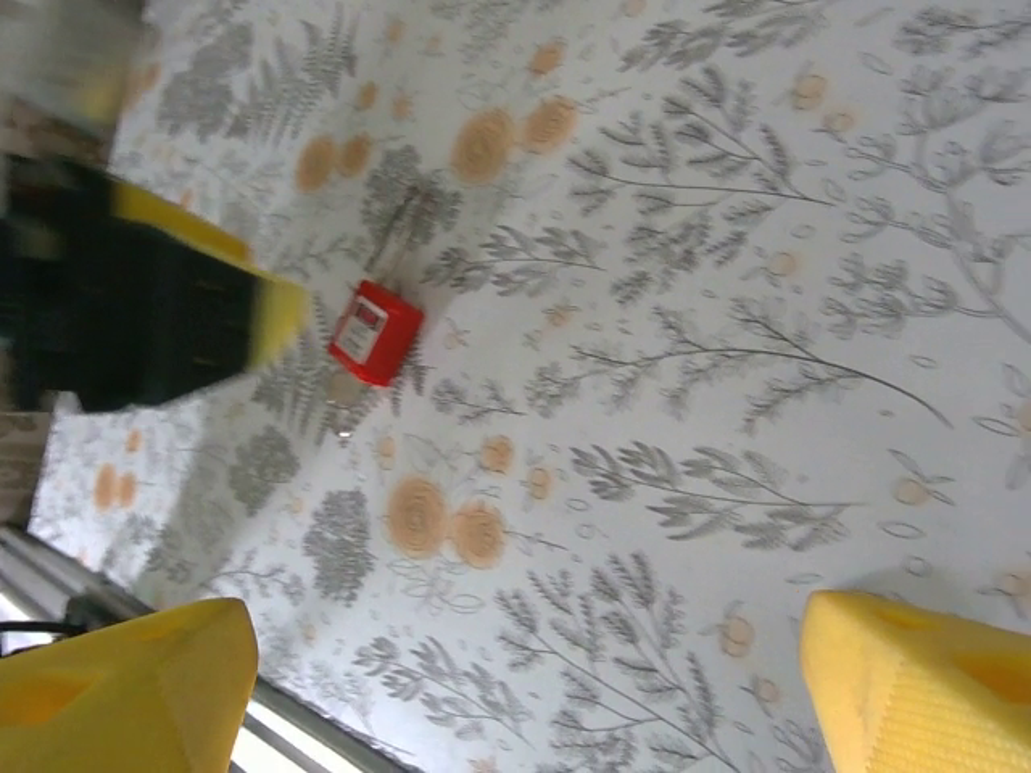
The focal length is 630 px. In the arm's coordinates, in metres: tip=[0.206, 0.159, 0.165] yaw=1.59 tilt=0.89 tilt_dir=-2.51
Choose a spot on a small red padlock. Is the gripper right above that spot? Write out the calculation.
Small red padlock: at (377, 330)
Where the gripper would land: (786, 576)
Error right in the image: about -0.180 m
Error up in the image: about 0.120 m
Image right, in the arm's axes = (cos(yaw), sin(yaw)) = (cos(1.59), sin(1.59)) = (-0.019, 1.000)
Image up, in the arm's axes = (-sin(yaw), cos(yaw)) = (-1.000, -0.019)
Move = error right * image right + error up * image up = -0.180 * (-0.019, 1.000) + 0.120 * (-1.000, -0.019) = (-0.117, -0.182) m
New position = tip + move = (0.206, 0.159) + (-0.117, -0.182) = (0.089, -0.023) m
Length of the move = sqrt((-0.117)^2 + (-0.182)^2) = 0.216 m
Lined up (within 0.02 m)? 0.216 >= 0.02, so no
